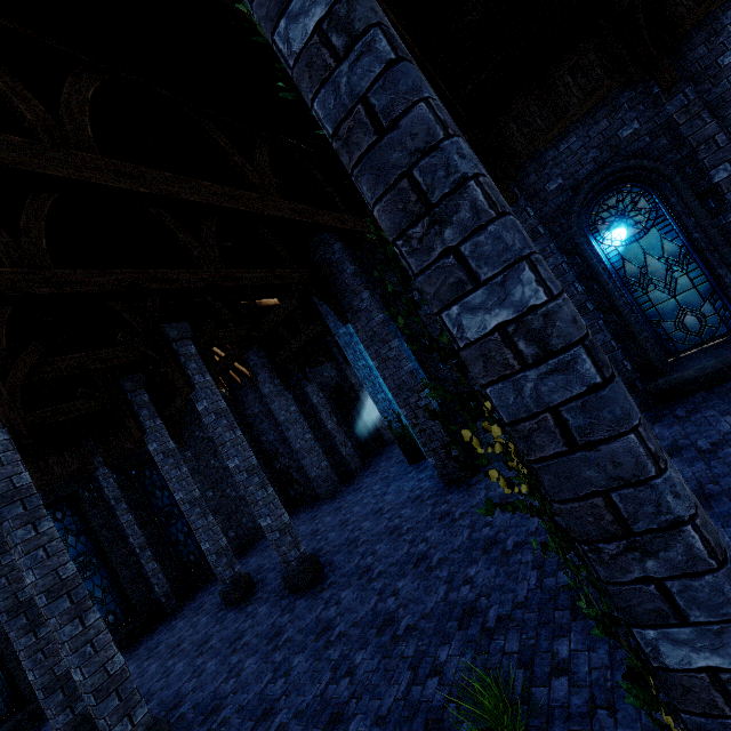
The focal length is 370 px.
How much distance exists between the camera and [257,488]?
8914 millimetres

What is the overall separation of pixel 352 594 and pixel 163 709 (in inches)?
165

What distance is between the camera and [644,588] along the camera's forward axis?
150cm

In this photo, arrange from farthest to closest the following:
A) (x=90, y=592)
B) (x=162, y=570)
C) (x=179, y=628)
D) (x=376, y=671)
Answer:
(x=162, y=570) → (x=90, y=592) → (x=179, y=628) → (x=376, y=671)

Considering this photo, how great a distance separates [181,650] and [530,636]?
9398 mm

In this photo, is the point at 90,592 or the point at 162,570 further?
the point at 162,570

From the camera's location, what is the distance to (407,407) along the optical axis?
10039mm

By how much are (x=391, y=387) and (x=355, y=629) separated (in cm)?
562

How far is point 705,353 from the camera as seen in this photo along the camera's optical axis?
23.5ft

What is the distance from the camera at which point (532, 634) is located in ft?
13.6

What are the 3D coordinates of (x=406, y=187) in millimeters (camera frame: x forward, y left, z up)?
(1615, -179, 785)

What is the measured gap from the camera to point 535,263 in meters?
1.48

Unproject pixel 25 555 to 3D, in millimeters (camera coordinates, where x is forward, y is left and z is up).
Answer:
(5555, 5164, -2890)

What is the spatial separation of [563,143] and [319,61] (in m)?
7.85

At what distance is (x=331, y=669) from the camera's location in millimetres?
5469

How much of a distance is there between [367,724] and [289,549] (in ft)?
16.1

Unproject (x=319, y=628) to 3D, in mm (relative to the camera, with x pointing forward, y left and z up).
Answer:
(6734, 852, -4851)

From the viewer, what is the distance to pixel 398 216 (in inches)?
65.4

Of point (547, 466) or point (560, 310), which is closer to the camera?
point (560, 310)

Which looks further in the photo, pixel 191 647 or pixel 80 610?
pixel 191 647

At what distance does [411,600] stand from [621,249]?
8.02 m

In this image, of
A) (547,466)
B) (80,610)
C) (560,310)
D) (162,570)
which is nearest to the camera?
(560,310)

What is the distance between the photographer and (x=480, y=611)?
4934 mm
